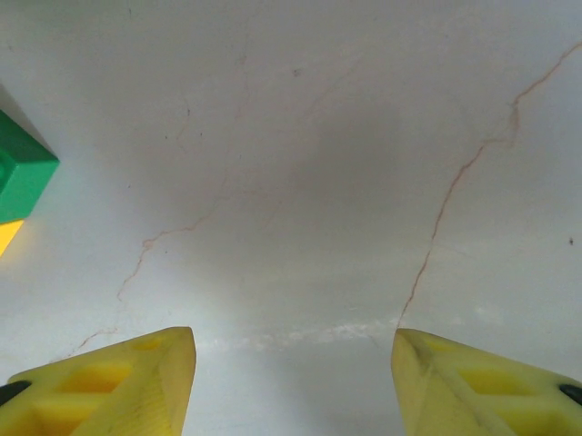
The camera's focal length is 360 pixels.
* **remaining stroke from the fingertips to the green lego at 24,173 (mm):** 54
* **sideways alignment to the green lego at 24,173 (mm):** left by 99
* **EE vertical move in image to aim at the green lego at 24,173:** up
